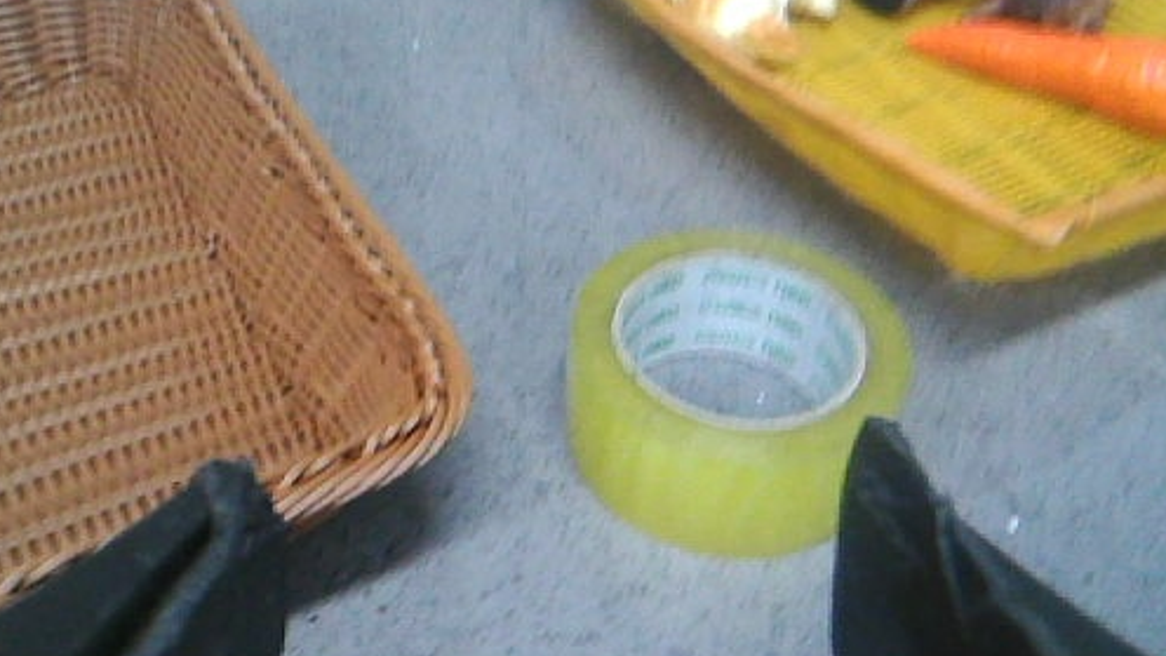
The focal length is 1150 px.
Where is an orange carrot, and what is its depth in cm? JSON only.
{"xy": [1141, 81], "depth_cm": 52.4}
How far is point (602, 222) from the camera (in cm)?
48.8
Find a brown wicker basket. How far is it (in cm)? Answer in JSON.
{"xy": [118, 276], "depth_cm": 42.8}
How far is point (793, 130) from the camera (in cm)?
46.6
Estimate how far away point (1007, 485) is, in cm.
39.4
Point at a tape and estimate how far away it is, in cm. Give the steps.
Position in the image: (734, 356)
Endpoints: (705, 551), (762, 237)
Apparent size = sqrt((762 - 705)^2 + (551 - 237)^2) = 319 px
Physical size ≈ 11.3 cm
Distance = focal length * physical size / apparent size = 1150 * 11.3 / 319 = 40.7 cm
